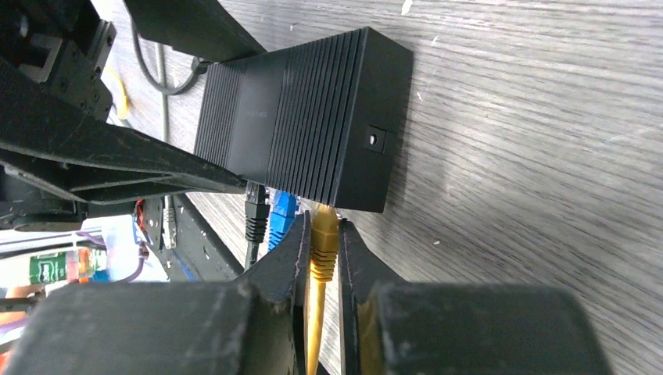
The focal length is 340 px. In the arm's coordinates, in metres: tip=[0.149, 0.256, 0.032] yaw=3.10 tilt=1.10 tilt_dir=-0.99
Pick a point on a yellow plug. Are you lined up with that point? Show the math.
Yellow plug: pixel (325, 220)
Where the gripper would land if lowered straight down: (362, 221)
Gap right in the picture ≈ 0.007 m, after correcting for the viewing angle (in raw pixels, the point is left of the landing spot)
Gap up in the picture ≈ 0.004 m
Picture right, in the arm's axes = (cos(yaw), sin(yaw)) = (cos(3.10), sin(3.10)) = (-0.999, 0.042)
Picture up, in the arm's axes = (-sin(yaw), cos(yaw)) = (-0.042, -0.999)
Move = gap right × picture right + gap up × picture up = 0.007 × (-0.999, 0.042) + 0.004 × (-0.042, -0.999) = (-0.007, -0.004) m
Goal = tip + move = (0.149, 0.256) + (-0.007, -0.004) = (0.142, 0.252) m
Length of the move = √((-0.007)² + (-0.004)²) = 0.008 m
Lined up (within 0.02 m)? 0.008 < 0.02, so yes
